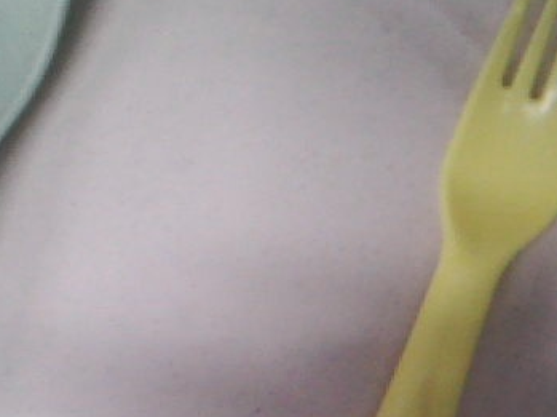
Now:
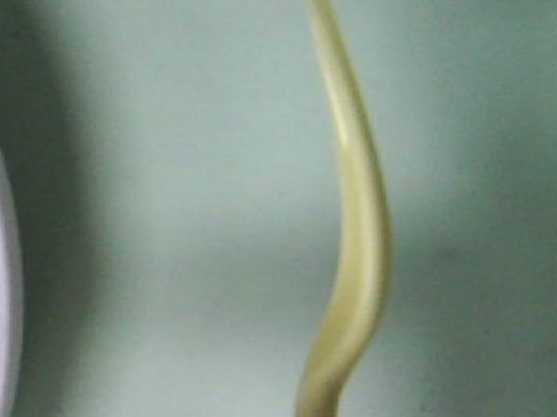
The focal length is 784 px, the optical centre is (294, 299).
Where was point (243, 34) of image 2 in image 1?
out of view
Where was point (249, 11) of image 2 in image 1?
out of view
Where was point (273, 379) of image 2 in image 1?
out of view
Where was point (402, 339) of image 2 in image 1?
out of view
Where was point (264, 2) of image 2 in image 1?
out of view
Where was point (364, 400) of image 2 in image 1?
out of view
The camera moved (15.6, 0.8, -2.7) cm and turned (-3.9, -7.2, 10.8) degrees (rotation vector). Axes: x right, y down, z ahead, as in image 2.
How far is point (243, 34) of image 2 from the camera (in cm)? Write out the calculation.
In image 1: out of view, so can't triangulate
Estimated depth ≈ 17.0 cm
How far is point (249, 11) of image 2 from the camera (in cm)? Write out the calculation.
In image 1: out of view, so can't triangulate
Estimated depth ≈ 16.9 cm
